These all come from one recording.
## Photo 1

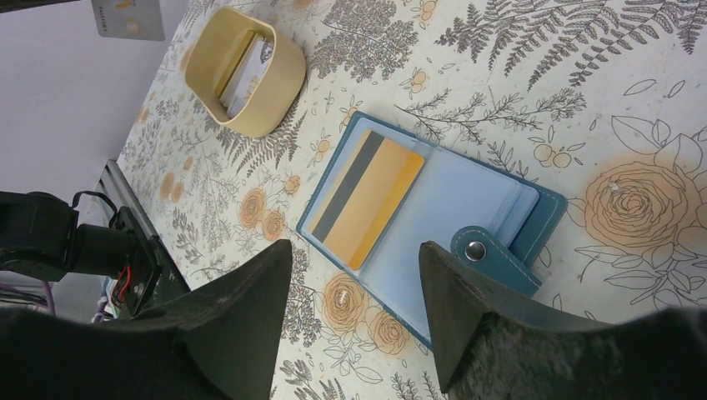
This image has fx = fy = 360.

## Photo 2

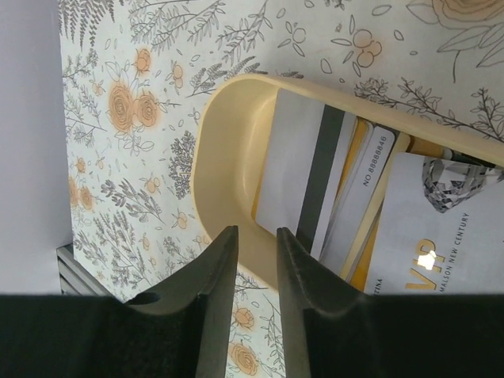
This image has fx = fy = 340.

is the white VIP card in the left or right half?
right

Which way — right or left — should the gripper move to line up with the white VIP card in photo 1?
left

